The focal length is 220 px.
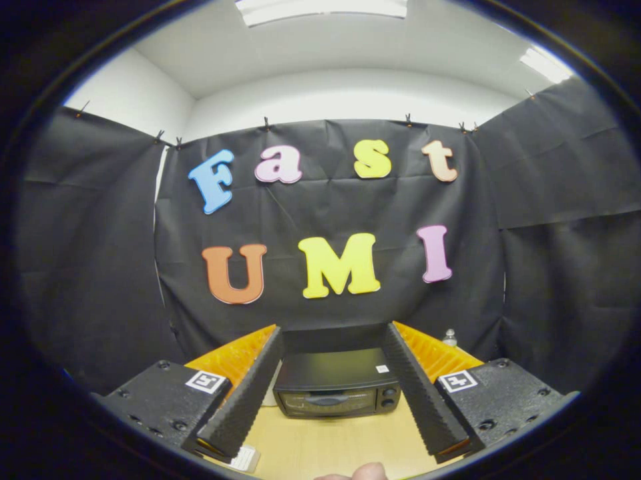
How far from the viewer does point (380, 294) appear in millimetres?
913

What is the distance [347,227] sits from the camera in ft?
3.25

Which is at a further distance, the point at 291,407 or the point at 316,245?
the point at 316,245

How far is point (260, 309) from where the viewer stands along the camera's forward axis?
2.925 ft

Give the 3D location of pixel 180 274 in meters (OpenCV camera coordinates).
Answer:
(-0.679, 0.180, 0.890)

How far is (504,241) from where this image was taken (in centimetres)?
88.5

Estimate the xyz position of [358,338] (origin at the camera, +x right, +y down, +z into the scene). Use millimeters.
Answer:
(160, 495, 861)

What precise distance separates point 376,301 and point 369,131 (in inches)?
41.59

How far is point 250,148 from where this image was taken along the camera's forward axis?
1.07 meters

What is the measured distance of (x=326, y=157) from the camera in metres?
1.06

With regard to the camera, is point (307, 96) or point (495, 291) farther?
point (307, 96)

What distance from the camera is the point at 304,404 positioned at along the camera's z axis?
0.38 m

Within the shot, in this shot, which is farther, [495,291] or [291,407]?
[495,291]

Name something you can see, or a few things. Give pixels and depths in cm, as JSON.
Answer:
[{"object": "small white sticker", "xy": [382, 369], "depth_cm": 48.4}, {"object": "toaster oven", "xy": [338, 383], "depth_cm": 43.7}]

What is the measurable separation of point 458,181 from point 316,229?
33.78 inches

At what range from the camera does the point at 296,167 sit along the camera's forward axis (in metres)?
1.04

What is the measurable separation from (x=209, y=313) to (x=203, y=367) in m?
0.96

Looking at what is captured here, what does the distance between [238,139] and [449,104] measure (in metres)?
1.63
